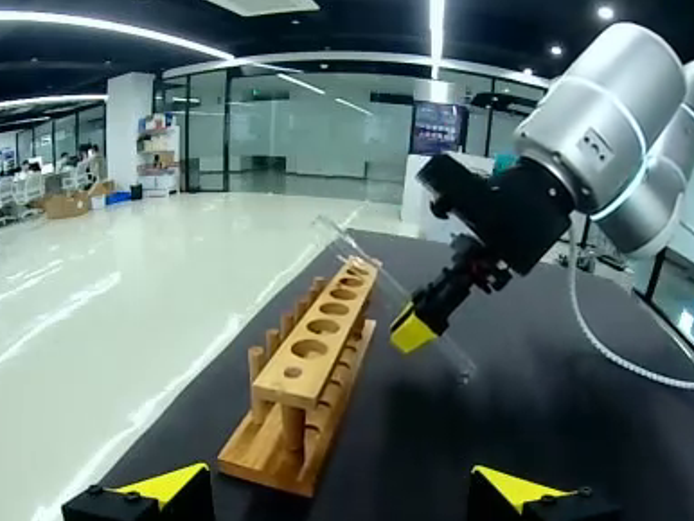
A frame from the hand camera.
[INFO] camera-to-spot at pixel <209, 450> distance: 0.24m.
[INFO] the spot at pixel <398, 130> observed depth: 5.99m.
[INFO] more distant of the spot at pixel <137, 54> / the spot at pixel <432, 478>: The spot at pixel <137, 54>.
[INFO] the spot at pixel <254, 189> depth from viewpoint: 6.23m.
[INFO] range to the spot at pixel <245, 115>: 6.11m.
